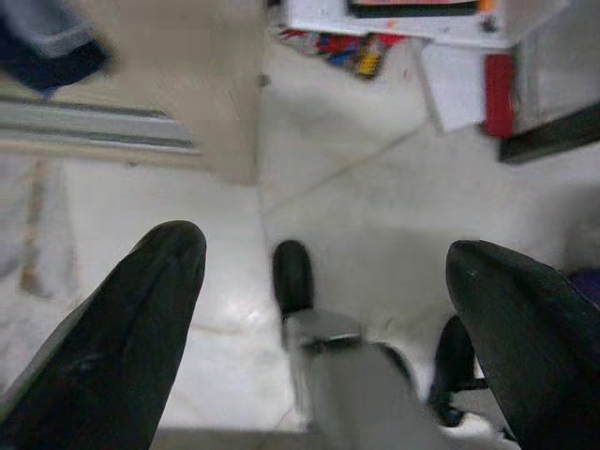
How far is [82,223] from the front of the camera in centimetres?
62.7

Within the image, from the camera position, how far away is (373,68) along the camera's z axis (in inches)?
24.73

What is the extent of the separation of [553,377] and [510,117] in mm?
674

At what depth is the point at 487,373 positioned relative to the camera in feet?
0.280

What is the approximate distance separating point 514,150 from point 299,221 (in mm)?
376

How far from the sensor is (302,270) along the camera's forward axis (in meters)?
0.613

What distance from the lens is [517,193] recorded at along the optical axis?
660mm

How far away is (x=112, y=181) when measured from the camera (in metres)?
0.627

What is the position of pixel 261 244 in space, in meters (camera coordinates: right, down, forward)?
(-0.067, 0.032, 0.642)

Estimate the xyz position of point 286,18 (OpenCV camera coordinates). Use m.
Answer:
(-0.022, -0.314, 0.577)

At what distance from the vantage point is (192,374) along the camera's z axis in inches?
24.65

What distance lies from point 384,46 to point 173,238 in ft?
2.059

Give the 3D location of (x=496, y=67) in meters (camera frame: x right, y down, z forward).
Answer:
(0.316, -0.256, 0.614)

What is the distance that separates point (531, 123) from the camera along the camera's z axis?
0.621 metres

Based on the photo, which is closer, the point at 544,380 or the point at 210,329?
the point at 544,380

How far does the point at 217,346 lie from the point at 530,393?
2.011ft

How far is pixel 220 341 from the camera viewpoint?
0.631 metres

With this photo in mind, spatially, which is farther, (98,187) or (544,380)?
(98,187)

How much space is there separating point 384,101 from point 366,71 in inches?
2.28

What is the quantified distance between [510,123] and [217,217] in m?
0.511
